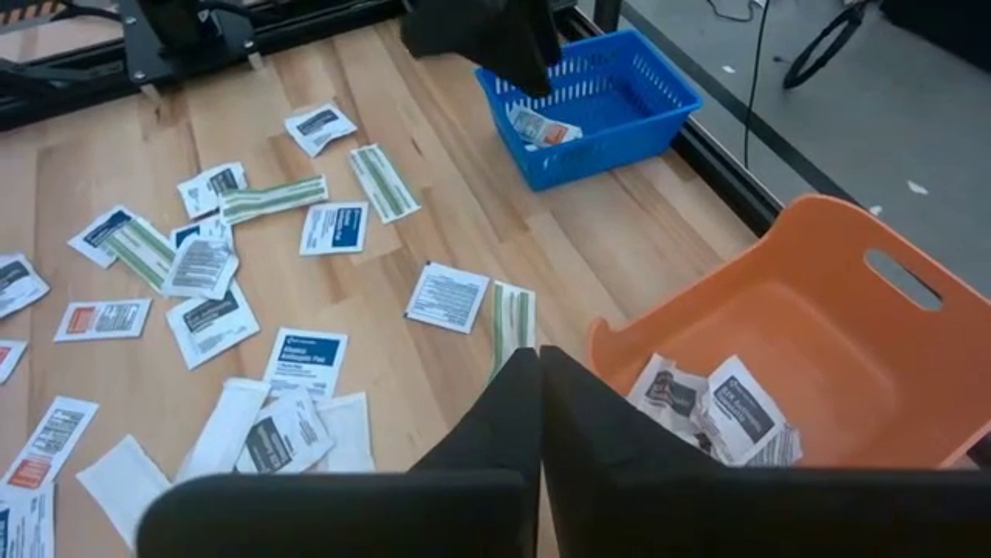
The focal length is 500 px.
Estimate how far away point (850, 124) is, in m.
1.636
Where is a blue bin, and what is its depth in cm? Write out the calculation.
Pixel: (621, 95)
Opposite edges: (574, 41), (612, 168)
Size in pixels = √((612 − 574)² + (168 − 41)²) = 133 px
Actual size ≈ 11.8 cm
Depth = focal length × actual size / size in pixels = 500 × 11.8 / 133 = 44.4 cm
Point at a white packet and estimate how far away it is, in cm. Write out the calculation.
Pixel: (104, 318)
Opposite edges: (61, 322), (146, 317)
Size in pixels = √((146 − 61)² + (322 − 317)²) = 85 px
Actual size ≈ 6.3 cm
Depth = focal length × actual size / size in pixels = 500 × 6.3 / 85 = 37.1 cm
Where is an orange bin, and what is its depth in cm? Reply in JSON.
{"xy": [869, 363], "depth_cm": 32.0}
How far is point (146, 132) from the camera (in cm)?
47.3
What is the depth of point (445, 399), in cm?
32.6
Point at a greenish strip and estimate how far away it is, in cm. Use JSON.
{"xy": [397, 206], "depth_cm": 41.4}
